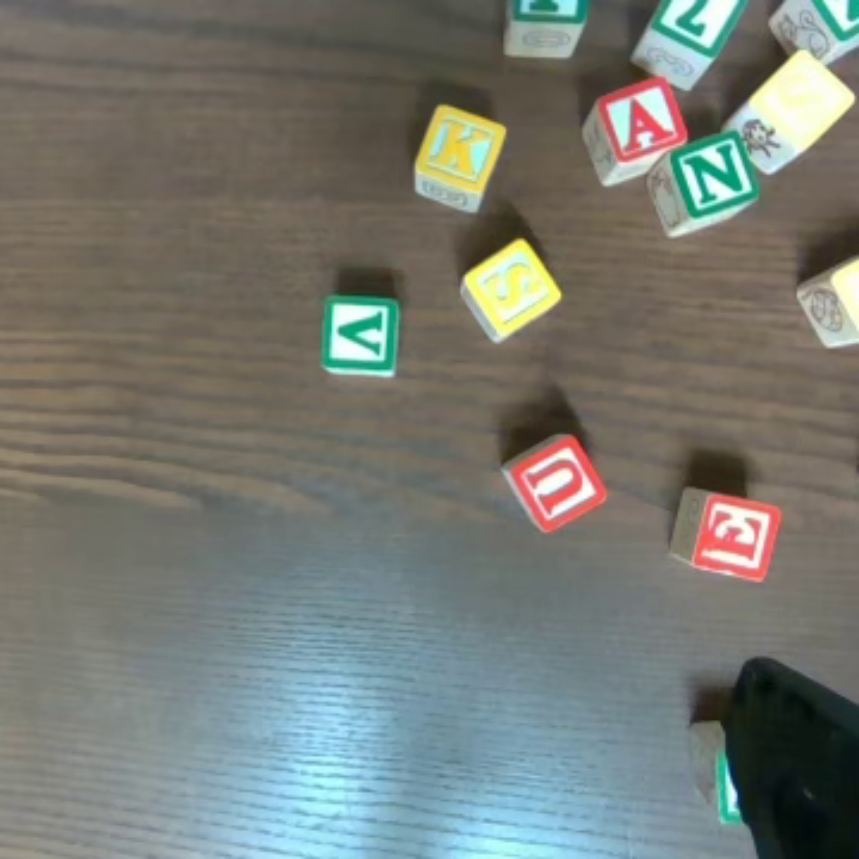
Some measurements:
width (the yellow-faced cube at 511,294) = 34 mm
grip width for the green block at 363,320 = 30 mm
the yellow-faced cube at 511,294 distance from lens = 316 mm
width of the yellow block at 802,99 = 30 mm
